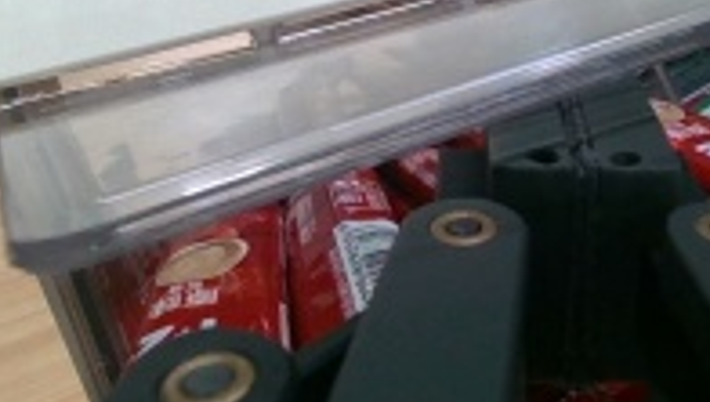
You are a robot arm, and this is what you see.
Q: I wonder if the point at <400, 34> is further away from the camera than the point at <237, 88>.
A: yes
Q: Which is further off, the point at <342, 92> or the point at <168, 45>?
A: the point at <168, 45>
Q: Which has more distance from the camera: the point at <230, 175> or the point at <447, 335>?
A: the point at <230, 175>
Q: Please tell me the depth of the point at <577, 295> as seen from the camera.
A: about 8.8 centimetres
